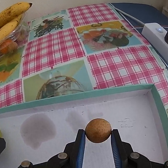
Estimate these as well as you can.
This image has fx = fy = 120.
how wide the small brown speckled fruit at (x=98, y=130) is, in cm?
2.6 cm
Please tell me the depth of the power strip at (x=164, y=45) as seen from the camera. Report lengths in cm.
19.3 cm
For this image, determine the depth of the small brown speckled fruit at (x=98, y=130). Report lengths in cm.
11.3 cm
